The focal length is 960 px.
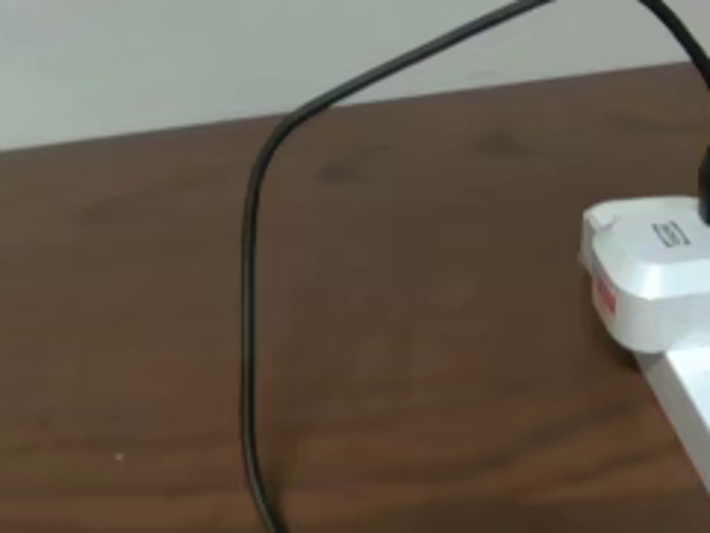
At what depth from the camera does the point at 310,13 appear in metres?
0.584

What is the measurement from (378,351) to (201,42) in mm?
283

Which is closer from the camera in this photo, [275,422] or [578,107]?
[275,422]

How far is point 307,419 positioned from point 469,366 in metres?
0.067

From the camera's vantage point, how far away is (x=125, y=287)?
456 millimetres

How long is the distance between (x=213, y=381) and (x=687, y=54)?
383 mm

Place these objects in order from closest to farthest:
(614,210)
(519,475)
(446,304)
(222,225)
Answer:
(519,475)
(614,210)
(446,304)
(222,225)

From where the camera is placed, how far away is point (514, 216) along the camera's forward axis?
47.1 cm

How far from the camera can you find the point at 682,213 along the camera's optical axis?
0.348 metres

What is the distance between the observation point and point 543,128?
54.9 centimetres

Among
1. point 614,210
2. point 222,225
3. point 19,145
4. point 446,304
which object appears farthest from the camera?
point 19,145

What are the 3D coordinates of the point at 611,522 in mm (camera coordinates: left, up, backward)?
(-80, -80, -307)

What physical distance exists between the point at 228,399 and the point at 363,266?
0.103 metres

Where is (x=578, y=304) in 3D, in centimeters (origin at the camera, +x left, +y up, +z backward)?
(-9.2, -1.6, -40.5)

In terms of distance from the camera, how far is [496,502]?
31.9 cm

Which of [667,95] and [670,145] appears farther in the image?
[667,95]

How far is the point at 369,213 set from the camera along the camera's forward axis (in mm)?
490

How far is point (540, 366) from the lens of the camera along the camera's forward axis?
37.4cm

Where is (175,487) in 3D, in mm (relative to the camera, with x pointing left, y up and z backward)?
(65, -79, -340)

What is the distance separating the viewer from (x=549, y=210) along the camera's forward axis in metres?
0.470

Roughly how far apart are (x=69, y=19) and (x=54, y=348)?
248 mm

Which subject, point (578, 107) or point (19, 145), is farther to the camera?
point (19, 145)
